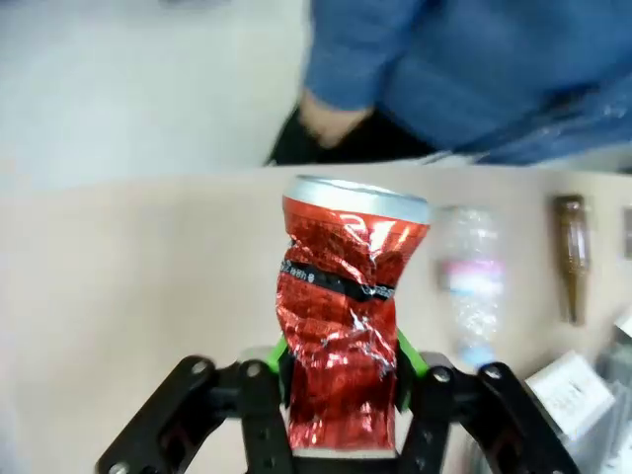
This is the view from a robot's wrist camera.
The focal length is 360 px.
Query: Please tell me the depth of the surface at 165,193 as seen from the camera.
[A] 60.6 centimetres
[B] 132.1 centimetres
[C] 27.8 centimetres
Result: [C]
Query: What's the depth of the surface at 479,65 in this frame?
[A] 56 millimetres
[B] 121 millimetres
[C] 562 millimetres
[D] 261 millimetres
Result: [D]
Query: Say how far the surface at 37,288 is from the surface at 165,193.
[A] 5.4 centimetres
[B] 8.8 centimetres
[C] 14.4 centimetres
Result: [C]
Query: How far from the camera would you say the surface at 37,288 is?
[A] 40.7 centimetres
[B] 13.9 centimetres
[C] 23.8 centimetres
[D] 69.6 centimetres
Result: [C]
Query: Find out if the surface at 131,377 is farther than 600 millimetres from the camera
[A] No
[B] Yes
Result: [A]
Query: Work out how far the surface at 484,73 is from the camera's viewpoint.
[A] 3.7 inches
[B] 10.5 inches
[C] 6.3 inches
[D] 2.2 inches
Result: [B]
